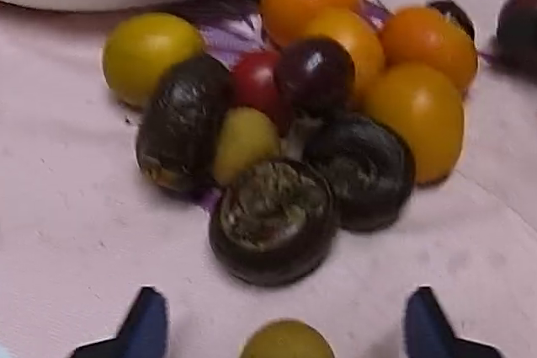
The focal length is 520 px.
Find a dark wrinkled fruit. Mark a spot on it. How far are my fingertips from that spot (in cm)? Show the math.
Where the fingertips would meet: pixel (282, 305), depth ≈ 13.1 cm
Dark wrinkled fruit: pixel (274, 222), depth ≈ 14.3 cm
Forward = object depth − fingertip depth = 14.3 − 13.1 = 1.2 cm
Right of the fingertips ≈ -0.2 cm
Down from the fingertips ≈ -2.0 cm
Total distance = √(forward² + right² + down²) = √(1.2² + (-0.2)² + (-2.0)²) = 2.3 cm
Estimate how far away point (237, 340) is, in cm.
14.3
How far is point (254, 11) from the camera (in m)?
0.252
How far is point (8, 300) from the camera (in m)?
0.143
